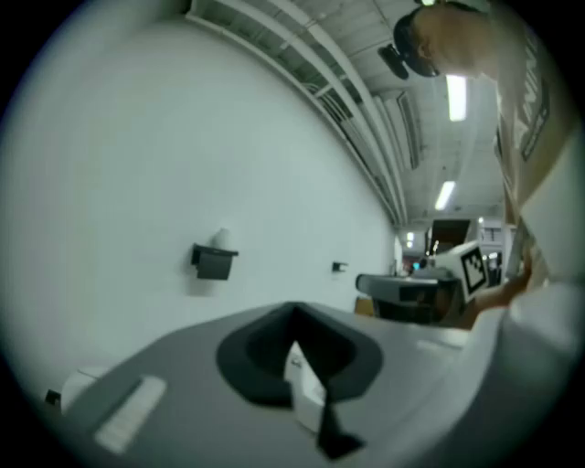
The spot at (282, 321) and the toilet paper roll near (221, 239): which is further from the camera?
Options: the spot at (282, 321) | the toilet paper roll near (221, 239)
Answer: the toilet paper roll near (221, 239)
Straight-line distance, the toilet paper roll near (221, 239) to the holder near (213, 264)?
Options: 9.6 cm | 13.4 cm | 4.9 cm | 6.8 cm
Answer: 13.4 cm
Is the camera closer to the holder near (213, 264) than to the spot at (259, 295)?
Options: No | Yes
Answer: Yes
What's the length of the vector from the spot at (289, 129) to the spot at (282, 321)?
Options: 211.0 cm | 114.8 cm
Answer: 114.8 cm
